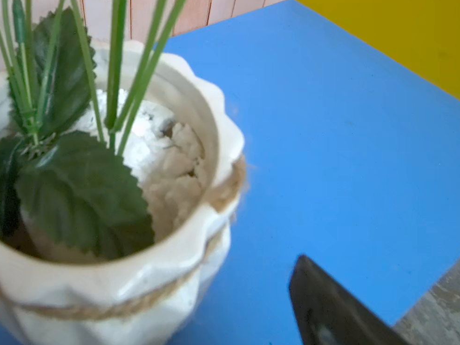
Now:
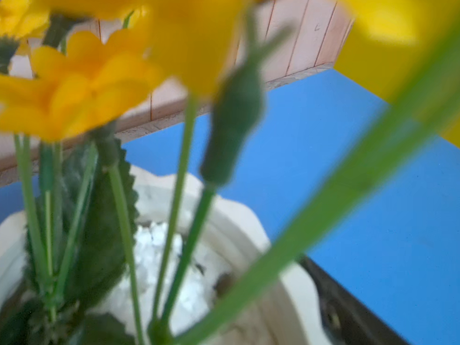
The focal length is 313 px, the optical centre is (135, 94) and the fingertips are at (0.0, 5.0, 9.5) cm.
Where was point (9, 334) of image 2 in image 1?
[3, 160]
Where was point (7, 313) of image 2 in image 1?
[0, 145]
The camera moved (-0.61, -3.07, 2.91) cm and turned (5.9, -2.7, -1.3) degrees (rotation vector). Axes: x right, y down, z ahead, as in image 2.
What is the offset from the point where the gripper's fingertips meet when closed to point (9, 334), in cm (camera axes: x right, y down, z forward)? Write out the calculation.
In image 1: (3, 160)
Lens distortion: small
Corrected for the turn = (3, 160) rotated by (-5.9, 2.7, 1.3) degrees = (15, 190)
Parallax in y = 190 - 334 = -144 px
Pixels from centre = 190 - 94 = 96 px
Depth = (focal length × move down - pixels from centre × move ahead) / parallax = (313 × (-3.07) - 96 × 2.91) / (-144) = (-960.91 - 279.36) / (-144) = -1240.27 / (-144) = 8.6 cm
Right of the camera ≈ -3.5 cm
Down from the camera ≈ 6.2 cm
From the fingertips = (right, down, depth) - fingertips = (-3.5, 6.2, 8.6) - (0.0, 5.0, 9.5) = (-3.5, 1.2, -0.9) cm
Is that point where the fingertips would close? maybe
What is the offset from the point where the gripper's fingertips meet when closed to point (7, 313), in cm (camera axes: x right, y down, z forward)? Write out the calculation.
In image 1: (0, 145)
Lens distortion: small
Corrected for the turn = (0, 145) rotated by (-5.9, 2.7, 1.3) degrees = (13, 174)
Parallax in y = 174 - 313 = -139 px
Pixels from centre = 174 - 94 = 80 px
Depth = (focal length × move down - pixels from centre × move ahead) / parallax = (313 × (-3.07) - 80 × 2.91) / (-139) = (-960.91 - 232.8) / (-139) = -1193.71 / (-139) = 8.6 cm
Right of the camera ≈ -3.5 cm
Down from the camera ≈ 5.6 cm
From the fingertips = (right, down, depth) - fingertips = (-3.5, 5.6, 8.6) - (0.0, 5.0, 9.5) = (-3.5, 0.6, -0.9) cm
Is that point where the fingertips would close? maybe
